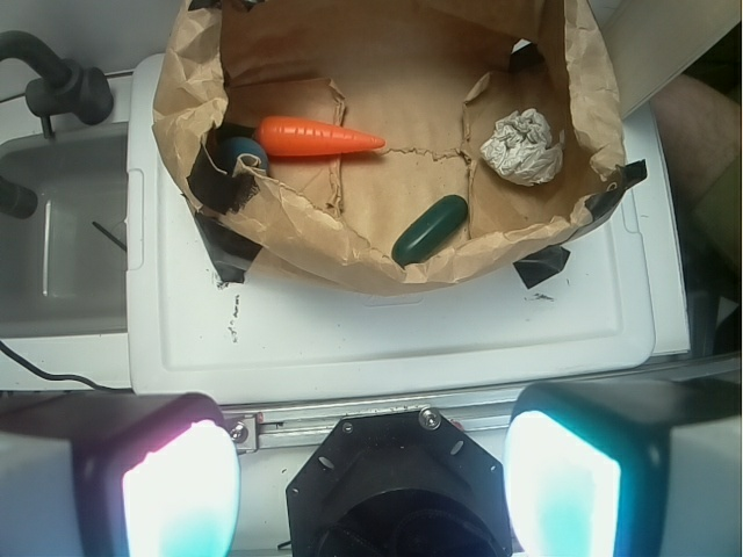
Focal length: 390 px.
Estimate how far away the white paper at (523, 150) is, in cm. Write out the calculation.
True span ≈ 4.7 cm
Edges: (499, 175), (548, 126)
Apparent span = sqrt((548 - 499)^2 + (175 - 126)^2) = 69 px
Depth = focal length * true span / apparent span = 390 * 4.7 / 69 = 26.6 cm
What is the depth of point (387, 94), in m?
0.31
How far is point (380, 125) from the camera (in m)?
0.31
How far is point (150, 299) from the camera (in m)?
0.30
